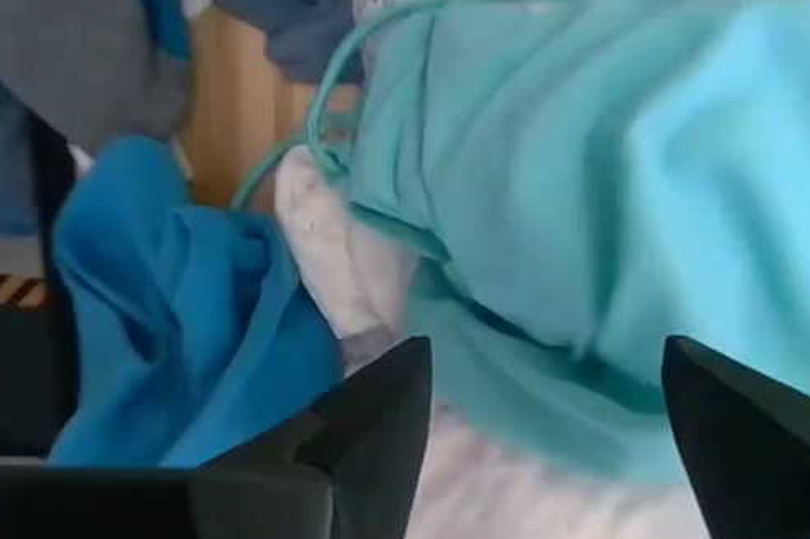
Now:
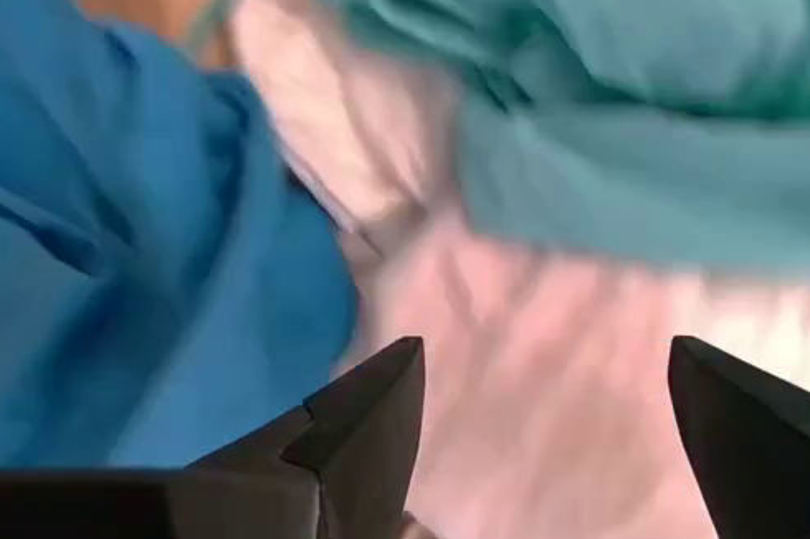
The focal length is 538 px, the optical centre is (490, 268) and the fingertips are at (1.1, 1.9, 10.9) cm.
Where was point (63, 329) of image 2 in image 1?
[130, 392]
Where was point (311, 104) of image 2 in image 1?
[322, 247]
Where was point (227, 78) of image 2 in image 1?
[264, 221]
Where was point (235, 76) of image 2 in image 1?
[271, 218]
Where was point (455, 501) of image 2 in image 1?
out of view
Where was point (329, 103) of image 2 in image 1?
[335, 248]
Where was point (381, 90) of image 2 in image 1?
[371, 248]
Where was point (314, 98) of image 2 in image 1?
[325, 243]
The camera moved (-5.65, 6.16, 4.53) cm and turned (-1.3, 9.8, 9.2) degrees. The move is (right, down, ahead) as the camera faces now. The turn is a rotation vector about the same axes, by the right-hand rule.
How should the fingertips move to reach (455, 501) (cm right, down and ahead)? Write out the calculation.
Match in image 1: out of view, so can't triangulate
Estimated depth ≈ 17.3 cm
Right of the camera = (x - centre x) × depth / focal length = (455 - 490) × 17.3 / 538 = -1.1 cm
Down from the camera = (y - centre y) × depth / focal length = (501 - 268) × 17.3 / 538 = 7.5 cm
From the fingertips = (right, down, depth) - fingertips = (-1.1, 7.5, 17.3) - (1.1, 1.9, 10.9) = (-2.2, 5.6, 6.4) cm
Between the fingers? no
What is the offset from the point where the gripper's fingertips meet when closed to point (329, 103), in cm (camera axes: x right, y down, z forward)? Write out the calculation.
Match in image 1: (335, 248)
Lens distortion: small
Corrected for the turn = (335, 248) rotated by (1.3, -9.8, -9.2) degrees = (227, 269)
Parallax in y = 269 - 103 = 166 px
Pixels from centre = 269 - 268 = 1 px
Depth = (focal length × move down - pixels from centre × move ahead) / parallax = (538 × 6.16 - 1 × 4.53) / 166 = (3314.08 - 4.53) / 166 = 3309.55 / 166 = 19.9 cm
Right of the camera = (x - centre x) × depth / focal length = (329 - 490) × 19.9 / 538 = -6.0 cm
Down from the camera = (y - centre y) × depth / focal length = (103 - 268) × 19.9 / 538 = -6.1 cm
From the fingertips = (right, down, depth) - fingertips = (-6.0, -6.1, 19.9) - (1.1, 1.9, 10.9) = (-7.1, -8.0, 9.0) cm
Between the fingers? no
